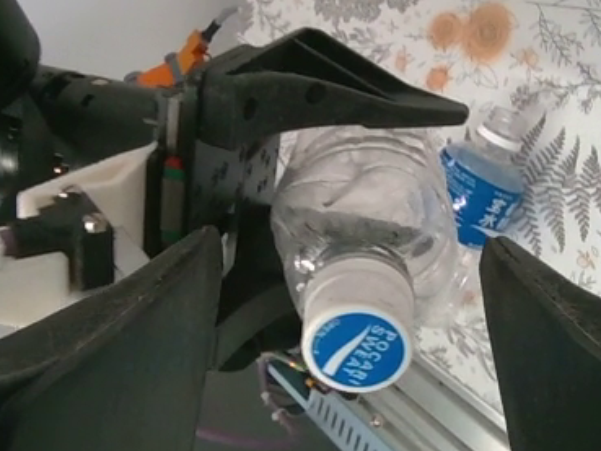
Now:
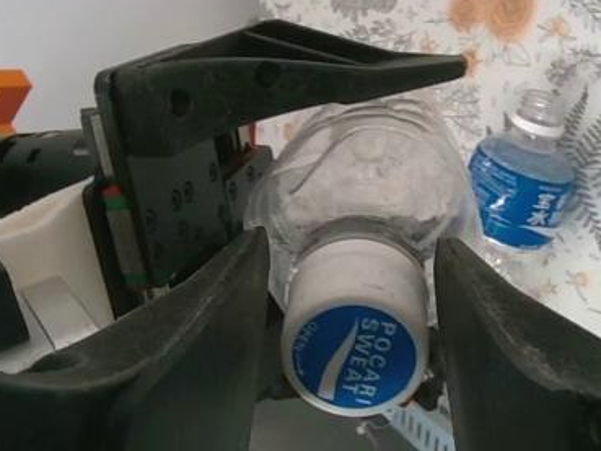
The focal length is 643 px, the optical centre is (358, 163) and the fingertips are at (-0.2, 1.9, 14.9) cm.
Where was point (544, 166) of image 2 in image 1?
[500, 175]
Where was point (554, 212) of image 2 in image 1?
[502, 218]
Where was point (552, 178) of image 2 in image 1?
[506, 186]
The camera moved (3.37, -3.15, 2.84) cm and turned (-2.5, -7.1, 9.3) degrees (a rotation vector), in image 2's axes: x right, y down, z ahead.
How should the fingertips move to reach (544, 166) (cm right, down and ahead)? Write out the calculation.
Match in image 1: (500, 175)
Lens distortion: small
Without the rotation = (500, 175) rotated by (2.5, 7.1, -9.3) degrees = (584, 116)
Disparity in y = 116 - 166 = -50 px
Pixels from centre = 116 - 163 = -47 px
Depth = (focal length * move down - pixels from centre * move ahead) / disparity = (643 * (-3.15) - (-47) * 2.84) / (-50) = (-2025.45 - (-133.48)) / (-50) = -1891.97 / (-50) = 37.8 cm
Right of the camera = (x - centre x) * depth / focal length = (544 - 358) * 37.8 / 643 = 10.9 cm
Down from the camera = (y - centre y) * depth / focal length = (166 - 163) * 37.8 / 643 = 0.2 cm
Offset = (right, down, depth) - fingertips = (10.9, 0.2, 37.8) - (-0.2, 1.9, 14.9) = (11.1, -1.7, 22.9) cm
Between the fingers? no
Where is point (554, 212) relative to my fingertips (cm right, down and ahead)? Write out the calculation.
Match in image 1: (502, 218)
Lens distortion: small
Without the rotation = (502, 218) rotated by (2.5, 7.1, -9.3) degrees = (593, 160)
Disparity in y = 160 - 212 = -52 px
Pixels from centre = 160 - 163 = -3 px
Depth = (focal length * move down - pixels from centre * move ahead) / disparity = (643 * (-3.15) - (-3) * 2.84) / (-52) = (-2025.45 - (-8.52)) / (-52) = -2016.93 / (-52) = 38.8 cm
Right of the camera = (x - centre x) * depth / focal length = (554 - 358) * 38.8 / 643 = 11.8 cm
Down from the camera = (y - centre y) * depth / focal length = (212 - 163) * 38.8 / 643 = 3.0 cm
Offset = (right, down, depth) - fingertips = (11.8, 3.0, 38.8) - (-0.2, 1.9, 14.9) = (12.0, 1.1, 23.9) cm
Between the fingers? no
